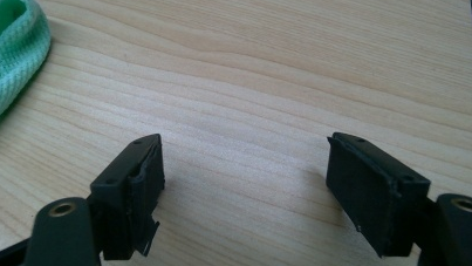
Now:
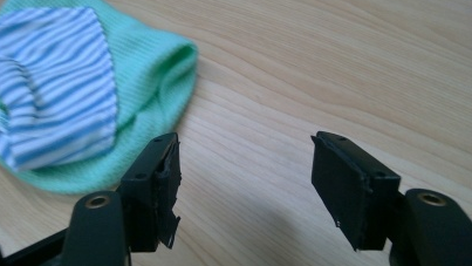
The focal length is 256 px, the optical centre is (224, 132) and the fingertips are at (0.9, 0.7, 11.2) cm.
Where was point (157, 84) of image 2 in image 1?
out of view
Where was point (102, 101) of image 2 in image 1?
out of view
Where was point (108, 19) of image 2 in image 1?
out of view
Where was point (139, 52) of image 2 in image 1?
out of view
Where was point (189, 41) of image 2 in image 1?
out of view
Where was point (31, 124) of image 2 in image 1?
out of view
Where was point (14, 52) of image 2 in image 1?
out of view
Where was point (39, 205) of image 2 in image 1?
out of view
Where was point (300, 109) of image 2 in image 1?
[173, 62]
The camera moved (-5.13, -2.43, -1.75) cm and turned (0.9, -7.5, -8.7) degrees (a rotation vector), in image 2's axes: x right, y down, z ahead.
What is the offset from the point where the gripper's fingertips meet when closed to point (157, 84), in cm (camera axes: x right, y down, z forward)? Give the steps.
Match in image 1: out of view, so can't triangulate
Depth ≈ 15.6 cm
Right of the camera = (x - centre x) × depth / focal length = (157 - 224) × 15.6 / 256 = -4.1 cm
Down from the camera = (y - centre y) × depth / focal length = (84 - 132) × 15.6 / 256 = -2.9 cm
From the fingertips = (right, down, depth) - fingertips = (-4.1, -2.9, 15.6) - (0.9, 0.7, 11.2) = (-5.0, -3.6, 4.4) cm
Between the fingers? no
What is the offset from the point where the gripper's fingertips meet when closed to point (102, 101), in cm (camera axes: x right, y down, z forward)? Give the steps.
Match in image 1: out of view, so can't triangulate
Depth ≈ 14.8 cm
Right of the camera = (x - centre x) × depth / focal length = (102 - 224) × 14.8 / 256 = -7.1 cm
Down from the camera = (y - centre y) × depth / focal length = (101 - 132) × 14.8 / 256 = -1.8 cm
From the fingertips = (right, down, depth) - fingertips = (-7.1, -1.8, 14.8) - (0.9, 0.7, 11.2) = (-8.0, -2.5, 3.6) cm
Between the fingers? no
